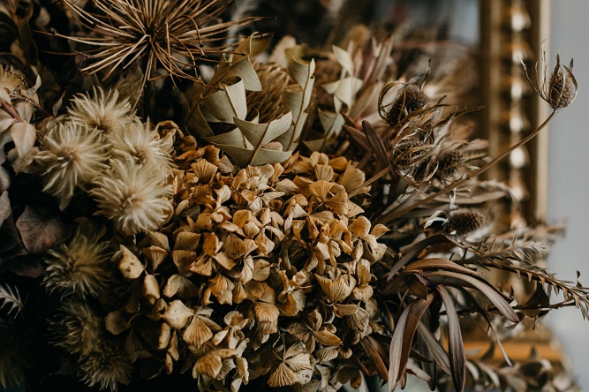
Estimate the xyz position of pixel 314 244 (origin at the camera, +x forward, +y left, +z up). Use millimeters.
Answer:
(358, -14, -33)

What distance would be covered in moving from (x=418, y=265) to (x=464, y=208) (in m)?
0.09

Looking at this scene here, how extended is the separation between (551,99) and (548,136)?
431 mm

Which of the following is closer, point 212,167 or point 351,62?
point 212,167

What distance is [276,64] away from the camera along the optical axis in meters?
0.48

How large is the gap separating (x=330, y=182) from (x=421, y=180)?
0.22 ft

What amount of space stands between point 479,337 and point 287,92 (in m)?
0.51

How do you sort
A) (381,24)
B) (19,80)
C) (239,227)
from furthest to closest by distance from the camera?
(381,24) → (19,80) → (239,227)

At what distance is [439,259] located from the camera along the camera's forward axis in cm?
39

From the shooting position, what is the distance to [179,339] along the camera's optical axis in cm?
36

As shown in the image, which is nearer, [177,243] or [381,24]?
[177,243]

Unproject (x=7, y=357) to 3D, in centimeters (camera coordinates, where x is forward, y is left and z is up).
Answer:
(41, 22, -12)

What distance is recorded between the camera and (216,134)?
440mm

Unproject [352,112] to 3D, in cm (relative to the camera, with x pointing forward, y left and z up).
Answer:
(47, -5, 7)

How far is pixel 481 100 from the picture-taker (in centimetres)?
76

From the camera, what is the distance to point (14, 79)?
1.36 ft

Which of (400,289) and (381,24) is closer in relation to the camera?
(400,289)

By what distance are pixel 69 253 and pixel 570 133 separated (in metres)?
0.67

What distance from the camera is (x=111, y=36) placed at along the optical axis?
421 millimetres

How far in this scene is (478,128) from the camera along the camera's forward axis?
766 millimetres

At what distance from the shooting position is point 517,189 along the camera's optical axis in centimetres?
75

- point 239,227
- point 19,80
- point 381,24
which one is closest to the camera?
point 239,227

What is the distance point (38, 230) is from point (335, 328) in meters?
0.21
